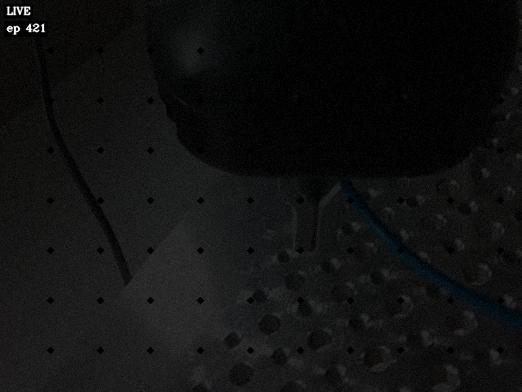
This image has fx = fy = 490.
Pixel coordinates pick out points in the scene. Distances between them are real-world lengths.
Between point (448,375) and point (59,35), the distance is 260 cm.
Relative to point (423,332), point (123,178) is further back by 146 cm.
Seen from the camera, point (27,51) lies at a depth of 230 cm.
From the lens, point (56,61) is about 242 cm away.
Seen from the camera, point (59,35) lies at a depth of 240 cm.
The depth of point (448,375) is 14 cm.
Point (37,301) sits 128 cm from the camera.
